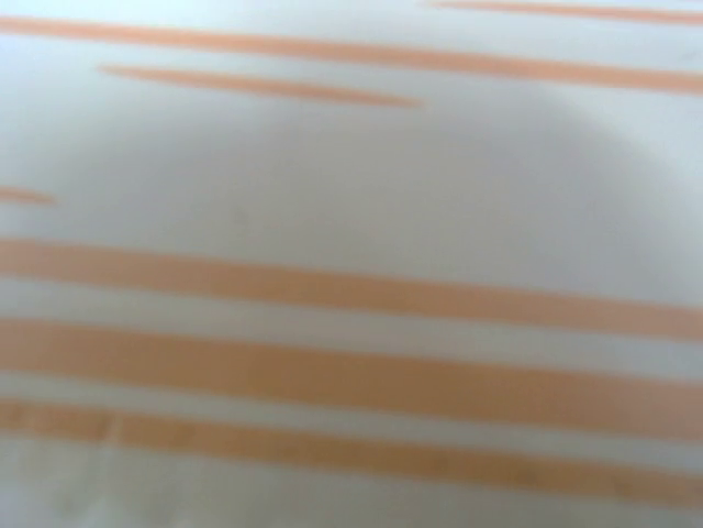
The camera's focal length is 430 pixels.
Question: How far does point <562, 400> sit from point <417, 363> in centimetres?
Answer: Roughly 1.1 cm.

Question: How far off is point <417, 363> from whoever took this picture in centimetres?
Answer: Roughly 3.4 cm.

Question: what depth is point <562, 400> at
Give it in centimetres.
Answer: Roughly 3.2 cm.

